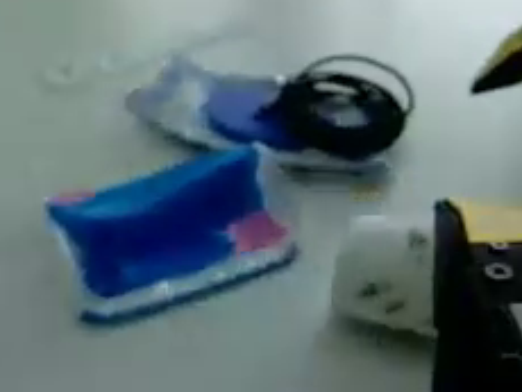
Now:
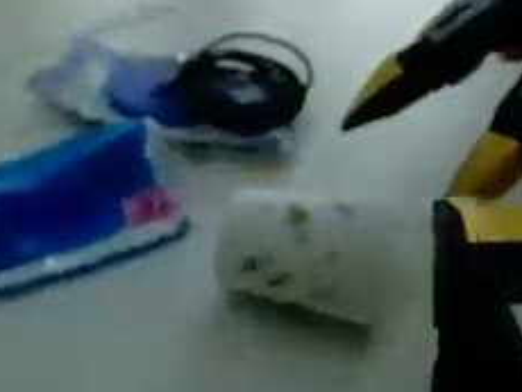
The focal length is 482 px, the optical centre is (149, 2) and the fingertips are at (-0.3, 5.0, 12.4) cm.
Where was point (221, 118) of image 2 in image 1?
[326, 143]
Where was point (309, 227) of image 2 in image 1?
[426, 253]
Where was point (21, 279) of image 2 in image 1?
[130, 306]
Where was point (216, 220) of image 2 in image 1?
[333, 247]
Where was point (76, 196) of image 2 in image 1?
[186, 221]
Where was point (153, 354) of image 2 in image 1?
[266, 381]
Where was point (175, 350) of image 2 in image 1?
[289, 376]
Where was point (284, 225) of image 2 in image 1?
[405, 251]
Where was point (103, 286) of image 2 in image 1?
[214, 313]
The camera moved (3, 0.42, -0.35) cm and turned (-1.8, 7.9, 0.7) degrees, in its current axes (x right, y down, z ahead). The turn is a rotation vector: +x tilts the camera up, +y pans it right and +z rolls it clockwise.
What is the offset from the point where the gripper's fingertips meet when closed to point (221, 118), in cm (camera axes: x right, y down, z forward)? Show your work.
Same point in image 1: (326, 143)
Lens distortion: too large to triangulate
Depth by eye ≈ 33.7 cm
Right of the camera ≈ 5.1 cm
Down from the camera ≈ 8.4 cm
Offset = (right, down, depth) − fingertips = (5.1, 8.4, 33.7) − (-0.3, 5.0, 12.4) = (5.4, 3.4, 21.3) cm
Between the fingers? no
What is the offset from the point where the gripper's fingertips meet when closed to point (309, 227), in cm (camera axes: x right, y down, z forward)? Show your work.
Same point in image 1: (426, 253)
Lens distortion: too large to triangulate
Depth by eye ≈ 18.5 cm
Right of the camera ≈ 7.0 cm
Down from the camera ≈ 9.8 cm
Offset = (right, down, depth) − fingertips = (7.0, 9.8, 18.5) − (-0.3, 5.0, 12.4) = (7.3, 4.8, 6.1) cm
Between the fingers? no
